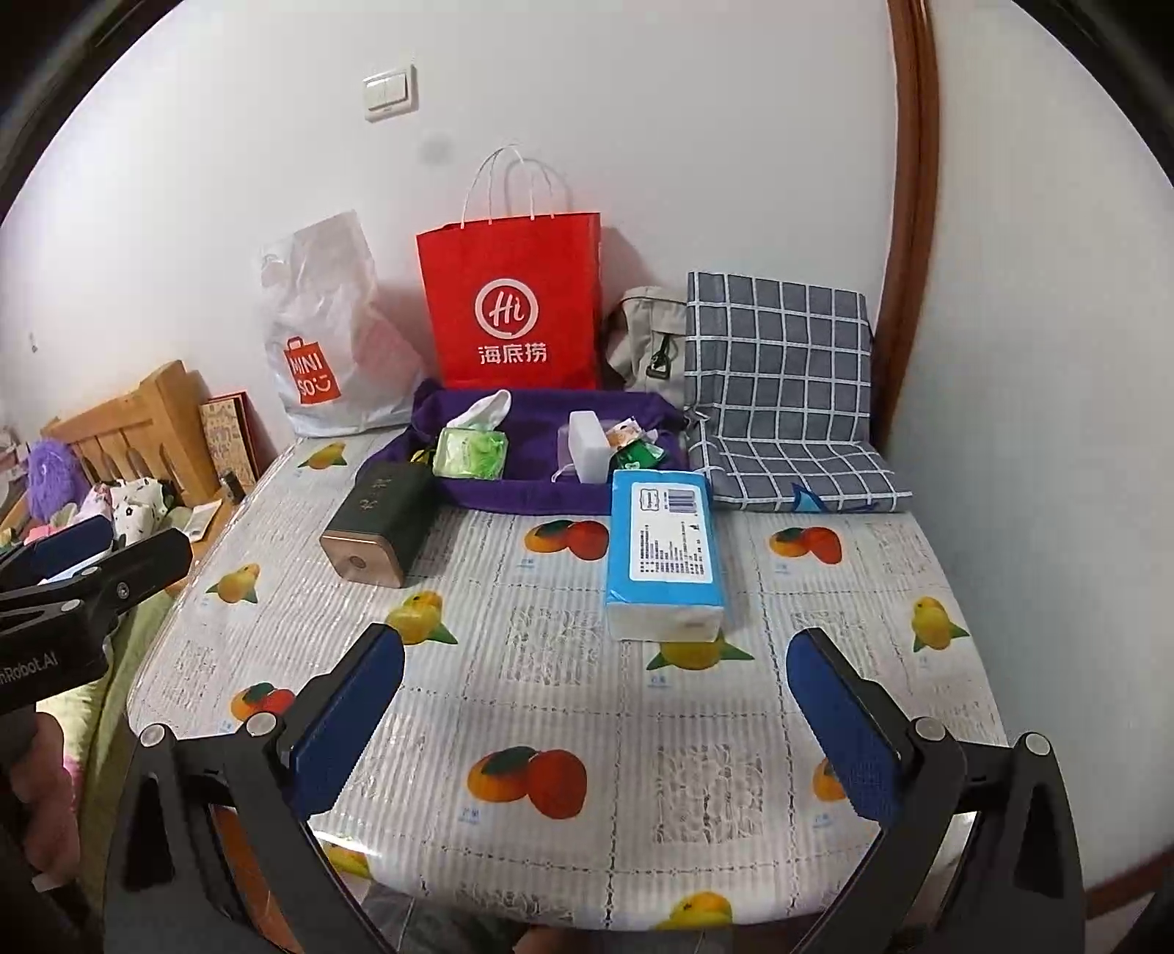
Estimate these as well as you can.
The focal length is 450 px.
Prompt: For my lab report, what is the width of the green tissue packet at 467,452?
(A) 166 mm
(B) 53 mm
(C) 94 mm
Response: B

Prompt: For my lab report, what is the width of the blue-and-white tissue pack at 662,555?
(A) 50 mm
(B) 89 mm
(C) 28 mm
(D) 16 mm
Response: B

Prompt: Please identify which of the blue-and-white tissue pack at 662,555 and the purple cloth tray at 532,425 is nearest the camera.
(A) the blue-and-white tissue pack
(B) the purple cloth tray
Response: A

